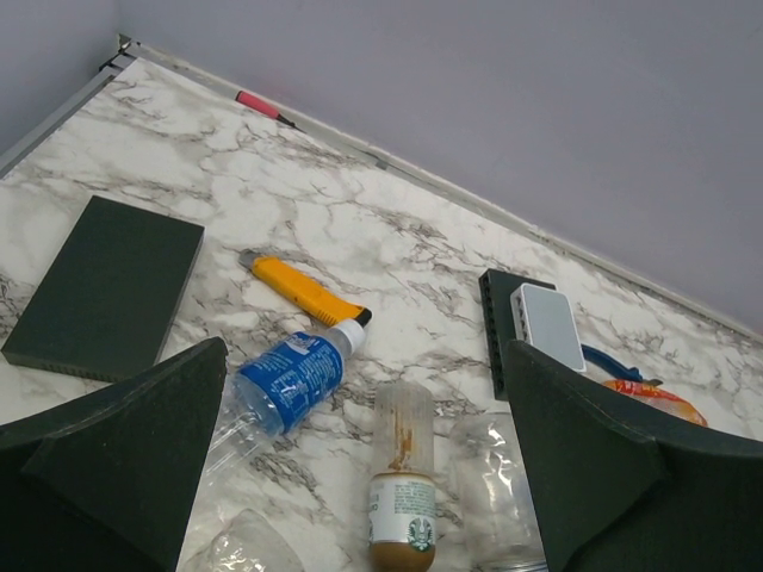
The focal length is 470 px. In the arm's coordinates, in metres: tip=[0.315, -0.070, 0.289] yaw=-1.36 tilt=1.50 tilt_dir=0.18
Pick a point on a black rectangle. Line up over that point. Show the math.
Black rectangle: pixel (97, 321)
Spot straight below the gripper: (236, 509)
Offset right in the picture ≈ -0.133 m
Offset up in the picture ≈ 0.123 m
Picture right, in the arm's axes = (cos(yaw), sin(yaw)) = (cos(-1.36), sin(-1.36)) = (0.209, -0.978)
Picture up, in the arm's axes = (-sin(yaw), cos(yaw)) = (0.978, 0.209)
Move = offset right × picture right + offset up × picture up = -0.133 × (0.209, -0.978) + 0.123 × (0.978, 0.209) = (0.092, 0.156) m
New position = tip + move = (0.315, -0.070) + (0.092, 0.156) = (0.407, 0.086) m
Length of the move = √(0.092² + 0.156²) = 0.181 m
Lined up before the move (within 0.02 m)? 0.181 ≥ 0.02, so no
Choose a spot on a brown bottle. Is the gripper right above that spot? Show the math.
Brown bottle: pixel (401, 497)
Spot straight below the gripper: (236, 509)
Offset right in the picture ≈ 0.115 m
Offset up in the picture ≈ 0.008 m
Picture right, in the arm's axes = (cos(yaw), sin(yaw)) = (cos(-1.36), sin(-1.36)) = (0.209, -0.978)
Picture up, in the arm's axes = (-sin(yaw), cos(yaw)) = (0.978, 0.209)
Move = offset right × picture right + offset up × picture up = 0.115 × (0.209, -0.978) + 0.008 × (0.978, 0.209) = (0.032, -0.111) m
New position = tip + move = (0.315, -0.070) + (0.032, -0.111) = (0.347, -0.181) m
Length of the move = √(0.032² + (-0.111)²) = 0.116 m
Lined up (within 0.02 m)? 0.116 ≥ 0.02, so no
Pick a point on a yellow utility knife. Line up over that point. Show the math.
Yellow utility knife: pixel (284, 279)
Spot straight below the gripper: (236, 509)
Offset right in the picture ≈ 0.007 m
Offset up in the picture ≈ 0.205 m
Picture right, in the arm's axes = (cos(yaw), sin(yaw)) = (cos(-1.36), sin(-1.36)) = (0.209, -0.978)
Picture up, in the arm's axes = (-sin(yaw), cos(yaw)) = (0.978, 0.209)
Move = offset right × picture right + offset up × picture up = 0.007 × (0.209, -0.978) + 0.205 × (0.978, 0.209) = (0.202, 0.036) m
New position = tip + move = (0.315, -0.070) + (0.202, 0.036) = (0.517, -0.034) m
Length of the move = √(0.202² + 0.036²) = 0.205 m
Lined up before the move (within 0.02 m)? 0.205 ≥ 0.02, so no
